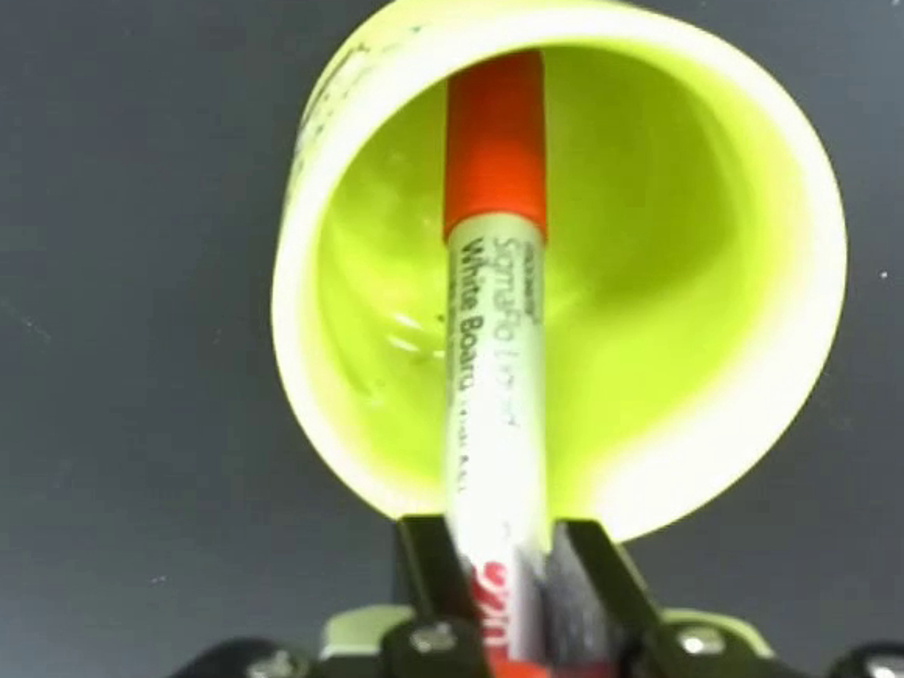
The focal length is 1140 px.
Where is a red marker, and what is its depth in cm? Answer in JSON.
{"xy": [497, 353], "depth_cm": 18.2}
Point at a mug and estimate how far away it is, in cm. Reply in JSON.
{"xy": [805, 292], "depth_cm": 17.5}
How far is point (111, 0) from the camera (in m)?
0.243
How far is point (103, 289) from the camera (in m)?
0.273
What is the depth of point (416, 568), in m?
0.150
